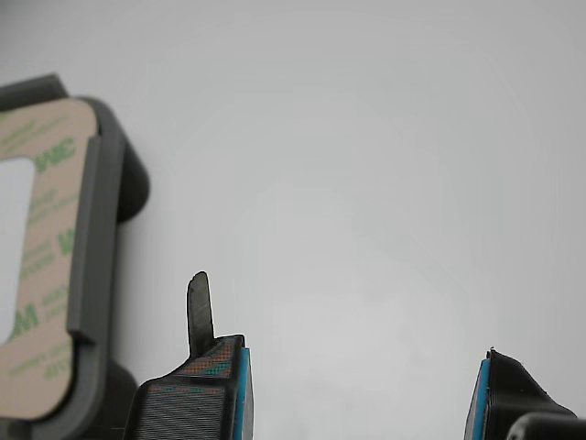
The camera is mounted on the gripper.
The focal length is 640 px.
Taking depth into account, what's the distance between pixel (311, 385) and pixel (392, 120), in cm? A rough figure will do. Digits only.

14

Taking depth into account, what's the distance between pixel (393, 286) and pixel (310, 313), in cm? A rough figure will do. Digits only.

4

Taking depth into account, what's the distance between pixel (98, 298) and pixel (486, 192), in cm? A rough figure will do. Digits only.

19

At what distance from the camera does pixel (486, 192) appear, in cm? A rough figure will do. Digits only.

30

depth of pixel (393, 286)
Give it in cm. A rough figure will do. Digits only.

28

